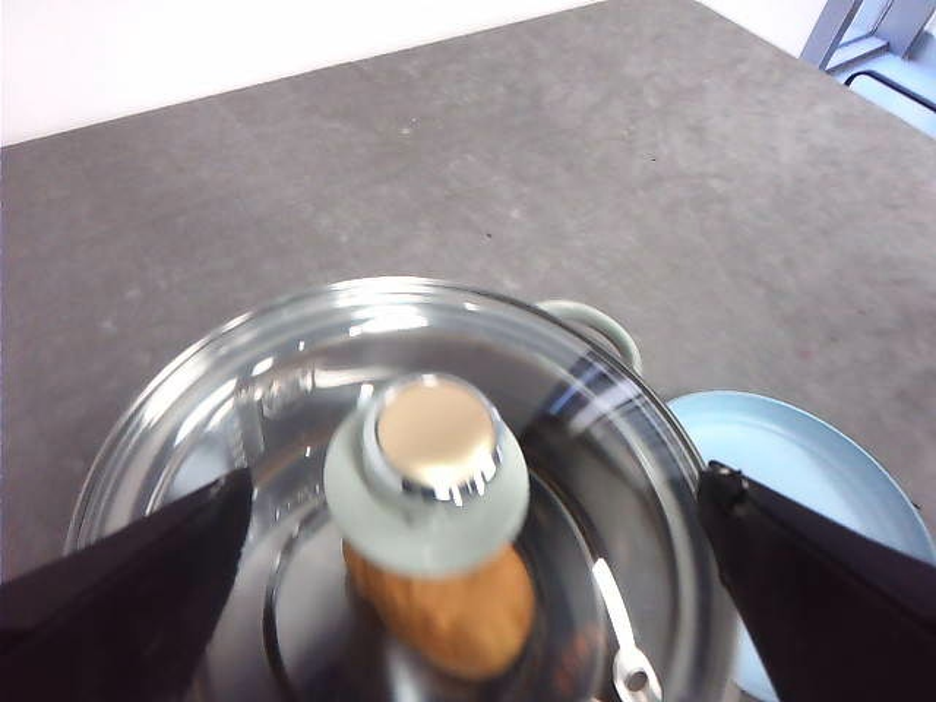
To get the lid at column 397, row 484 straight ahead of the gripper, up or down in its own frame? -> down
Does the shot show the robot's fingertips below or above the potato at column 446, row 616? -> above
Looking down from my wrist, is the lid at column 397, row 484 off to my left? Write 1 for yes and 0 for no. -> 1
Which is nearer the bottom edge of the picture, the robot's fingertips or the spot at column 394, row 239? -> the robot's fingertips
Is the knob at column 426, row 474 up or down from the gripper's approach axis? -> down
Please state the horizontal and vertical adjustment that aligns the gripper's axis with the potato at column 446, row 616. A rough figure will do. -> left: 1 centimetre, down: 12 centimetres
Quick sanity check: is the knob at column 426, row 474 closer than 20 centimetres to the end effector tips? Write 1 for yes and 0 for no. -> 1
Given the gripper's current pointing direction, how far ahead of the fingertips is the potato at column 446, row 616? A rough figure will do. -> 10 centimetres
